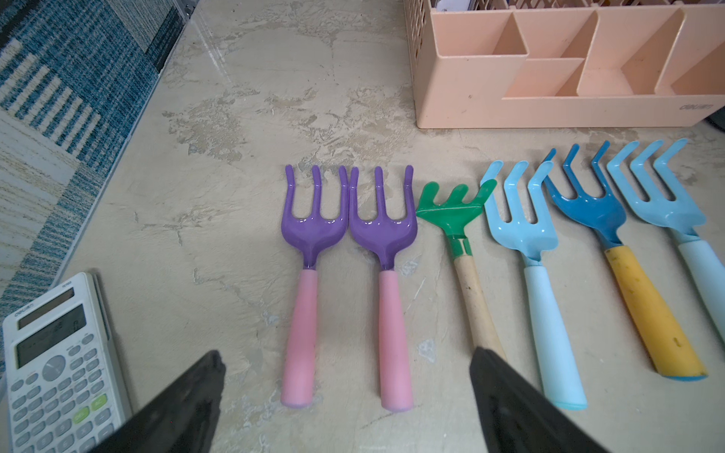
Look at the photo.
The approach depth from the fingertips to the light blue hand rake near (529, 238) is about 159 millimeters.
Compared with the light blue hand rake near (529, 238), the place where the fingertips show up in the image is lower.
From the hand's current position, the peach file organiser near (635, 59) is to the right.
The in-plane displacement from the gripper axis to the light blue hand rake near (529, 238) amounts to 180 millimeters right and 43 millimeters down.
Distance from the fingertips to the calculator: 271 millimeters.
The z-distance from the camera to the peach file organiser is 286 millimeters.
